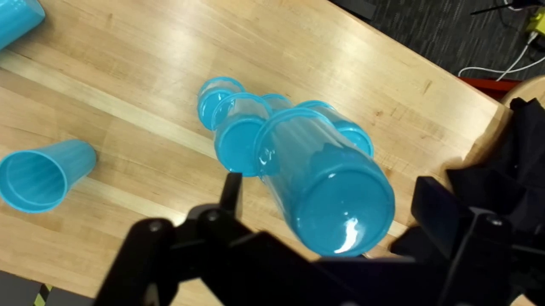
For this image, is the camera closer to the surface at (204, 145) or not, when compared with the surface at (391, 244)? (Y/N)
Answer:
Y
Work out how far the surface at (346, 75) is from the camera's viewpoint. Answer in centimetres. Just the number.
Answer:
48.4
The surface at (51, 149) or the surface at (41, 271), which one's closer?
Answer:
surface at (51, 149)
